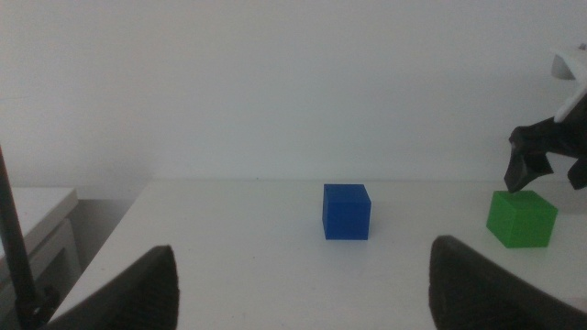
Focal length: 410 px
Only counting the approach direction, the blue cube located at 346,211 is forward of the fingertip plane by 328 millimetres.
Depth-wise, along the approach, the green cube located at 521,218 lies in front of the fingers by 309 millimetres.
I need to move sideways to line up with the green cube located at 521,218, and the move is 252 millimetres to the right.
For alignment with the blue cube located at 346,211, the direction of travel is right.
